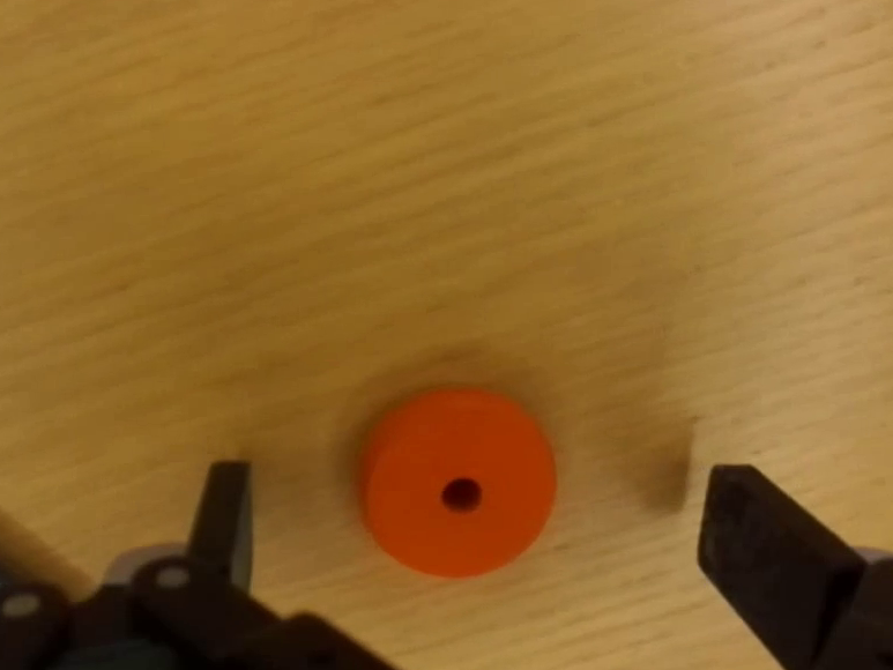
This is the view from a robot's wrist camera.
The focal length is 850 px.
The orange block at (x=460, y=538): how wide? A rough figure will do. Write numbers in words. four centimetres
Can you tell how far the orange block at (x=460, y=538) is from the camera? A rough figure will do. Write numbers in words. sixteen centimetres
